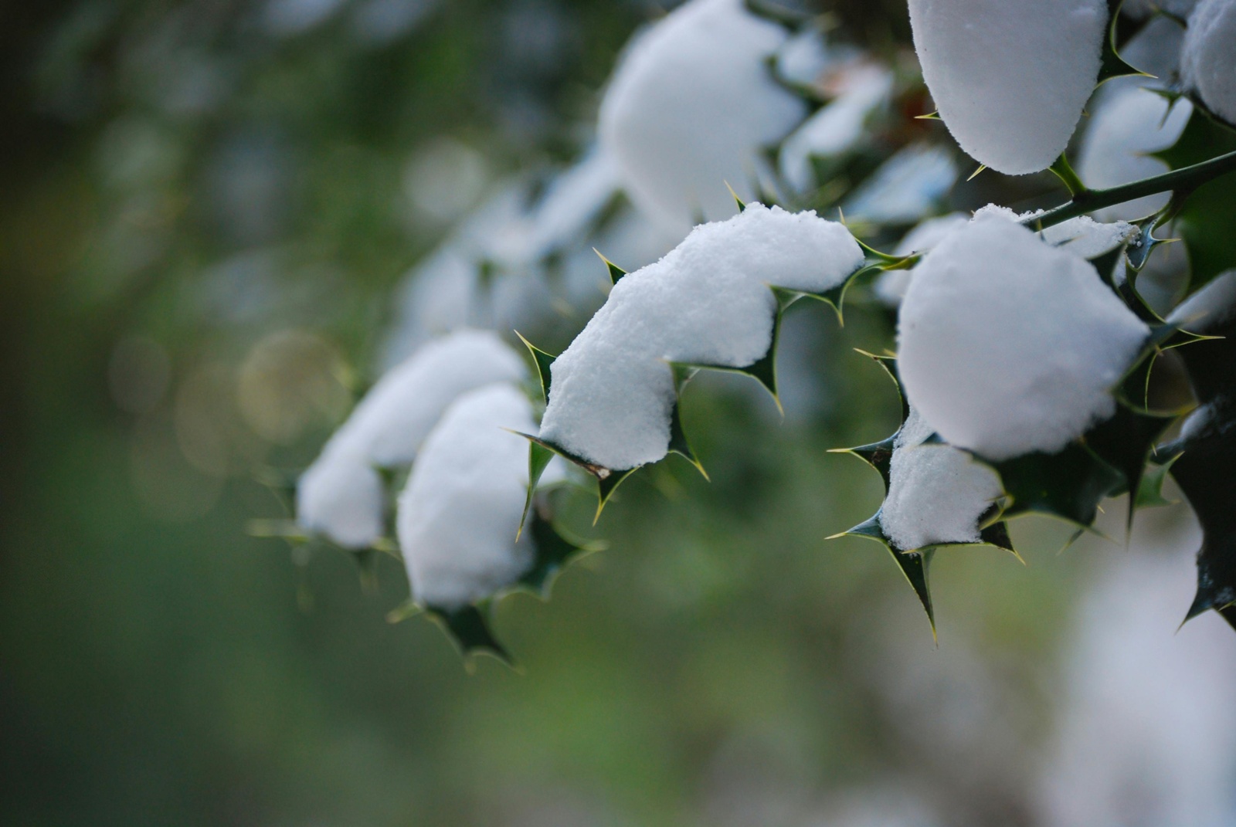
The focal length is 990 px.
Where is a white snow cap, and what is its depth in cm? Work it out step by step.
Position in the image: (684, 327)
Edge pixels: (548, 440), (820, 218)
Size in the image = sqrt((820 - 548)^2 + (440 - 218)^2) = 351 px
Real size ≈ 5.0 cm
Depth = focal length * real size / size in the image = 990 * 5.0 / 351 = 14.1 cm
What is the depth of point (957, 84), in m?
0.138
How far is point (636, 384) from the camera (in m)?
0.141
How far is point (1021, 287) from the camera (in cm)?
12.2
